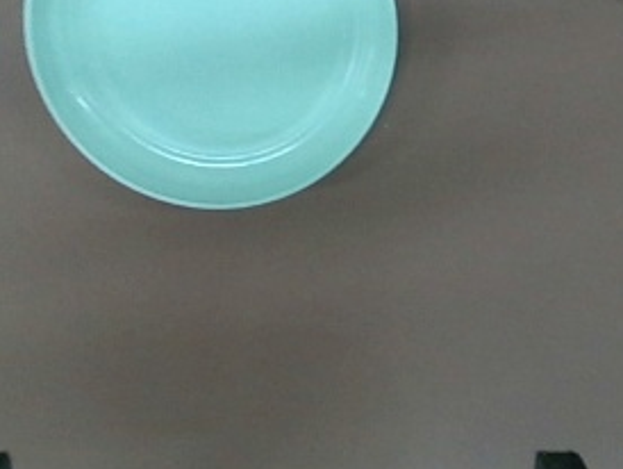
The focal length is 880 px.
What depth does the camera see the green plate located at column 214, row 26 at? Write numbers in words. Answer: forty-eight centimetres
Checking: how far is the surface at column 501, row 185 from my camera right now? Write numbers in words. Answer: fifty-two centimetres
Need depth of the surface at column 85, row 381 from the camera. Write numbers in words. Answer: fifty-eight centimetres
What's the depth to the surface at column 37, row 203? Write numbers in words. Answer: fifty-three centimetres
Does the gap between the lens and the surface at column 601, row 388 exceed 100 centimetres? Return a boolean. Answer: false
Compute the depth of the surface at column 544, row 367 in camera coordinates. Write numbers in words. Answer: fifty-eight centimetres
Tell me the distance from the viewpoint to the surface at column 485, row 338. Write numbers in words. Answer: fifty-seven centimetres
Can you estimate how far the green plate located at column 214, row 26 is from the surface at column 85, row 381? Write numbers in words. Answer: twenty-five centimetres
